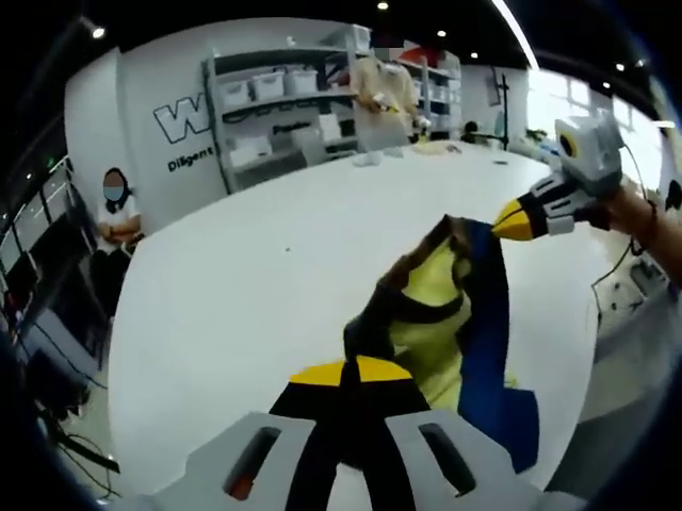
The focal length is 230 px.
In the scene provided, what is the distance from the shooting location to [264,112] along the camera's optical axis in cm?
211.8

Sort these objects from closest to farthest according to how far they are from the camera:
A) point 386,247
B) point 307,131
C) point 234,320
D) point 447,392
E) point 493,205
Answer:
point 447,392 < point 234,320 < point 386,247 < point 493,205 < point 307,131

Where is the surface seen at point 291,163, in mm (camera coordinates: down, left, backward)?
(-1048, 620, -2376)

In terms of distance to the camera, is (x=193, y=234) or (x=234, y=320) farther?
(x=193, y=234)

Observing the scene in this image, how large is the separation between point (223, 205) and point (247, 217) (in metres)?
0.233

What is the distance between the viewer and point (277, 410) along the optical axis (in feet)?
0.201

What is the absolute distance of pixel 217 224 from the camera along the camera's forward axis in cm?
63.4

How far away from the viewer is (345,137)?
229.8 centimetres

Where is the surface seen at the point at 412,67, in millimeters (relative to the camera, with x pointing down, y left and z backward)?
(-2841, -1011, -2428)

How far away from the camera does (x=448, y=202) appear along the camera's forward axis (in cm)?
58.7

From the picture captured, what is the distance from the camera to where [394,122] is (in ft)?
4.489

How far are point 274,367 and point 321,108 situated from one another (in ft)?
10.145

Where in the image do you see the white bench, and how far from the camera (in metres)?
(266,287), 0.374 metres

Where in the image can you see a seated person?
[119, 218]

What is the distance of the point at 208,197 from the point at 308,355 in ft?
8.114

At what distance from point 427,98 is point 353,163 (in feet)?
9.585

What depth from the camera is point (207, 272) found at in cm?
43.0

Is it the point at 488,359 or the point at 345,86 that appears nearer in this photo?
the point at 488,359

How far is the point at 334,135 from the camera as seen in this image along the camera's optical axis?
225.6 cm
